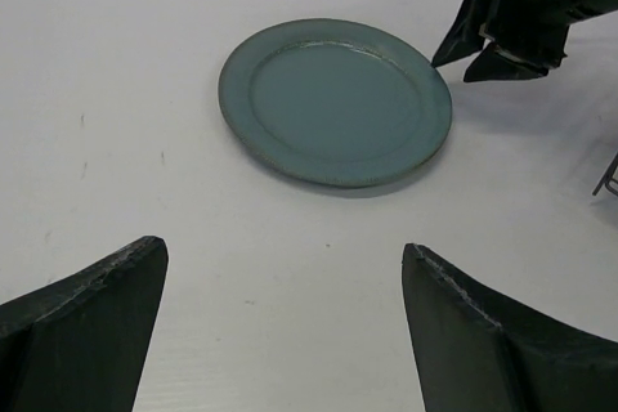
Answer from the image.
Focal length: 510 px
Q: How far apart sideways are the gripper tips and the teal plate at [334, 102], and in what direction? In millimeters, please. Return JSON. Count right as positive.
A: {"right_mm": 35}
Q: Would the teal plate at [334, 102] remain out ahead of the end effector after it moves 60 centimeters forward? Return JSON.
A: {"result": false}
